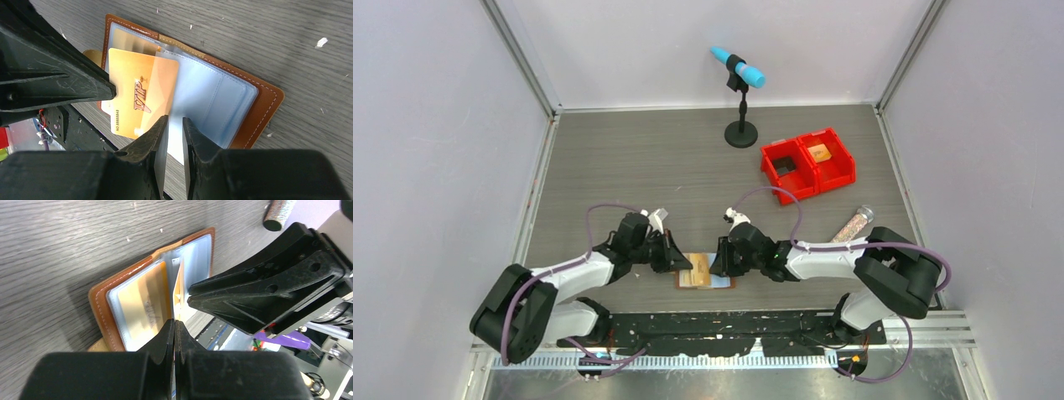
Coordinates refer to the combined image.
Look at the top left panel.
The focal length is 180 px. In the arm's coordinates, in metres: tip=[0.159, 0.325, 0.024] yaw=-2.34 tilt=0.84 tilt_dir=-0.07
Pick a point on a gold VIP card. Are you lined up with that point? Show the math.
Gold VIP card: at (133, 96)
Spot straight below the gripper: (176, 119)
Offset right in the picture: about -0.033 m
Offset up in the picture: about 0.020 m
Picture right, in the arm's axes = (cos(yaw), sin(yaw)) = (cos(-2.34), sin(-2.34)) = (-0.696, -0.718)
Picture up, in the arm's axes = (-sin(yaw), cos(yaw)) = (0.718, -0.696)
Move = offset right * picture right + offset up * picture up = -0.033 * (-0.696, -0.718) + 0.020 * (0.718, -0.696) = (0.037, 0.010) m
Target = tip + move = (0.159, 0.325) + (0.037, 0.010) = (0.196, 0.335) m
Distance to move = sqrt(0.037^2 + 0.010^2) = 0.038 m
Lined up (within 0.02 m)? 0.038 >= 0.02, so no
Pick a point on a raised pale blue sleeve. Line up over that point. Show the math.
Raised pale blue sleeve: at (208, 96)
Spot straight below the gripper: (176, 119)
Offset right in the picture: about 0.029 m
Offset up in the picture: about 0.025 m
Picture right, in the arm's axes = (cos(yaw), sin(yaw)) = (cos(-2.34), sin(-2.34)) = (-0.696, -0.718)
Picture up, in the arm's axes = (-sin(yaw), cos(yaw)) = (0.718, -0.696)
Move = offset right * picture right + offset up * picture up = 0.029 * (-0.696, -0.718) + 0.025 * (0.718, -0.696) = (-0.002, -0.038) m
Target = tip + move = (0.159, 0.325) + (-0.002, -0.038) = (0.157, 0.287) m
Distance to move = sqrt((-0.002)^2 + (-0.038)^2) = 0.038 m
Lined up before moving (within 0.02 m)? 0.038 >= 0.02, so no
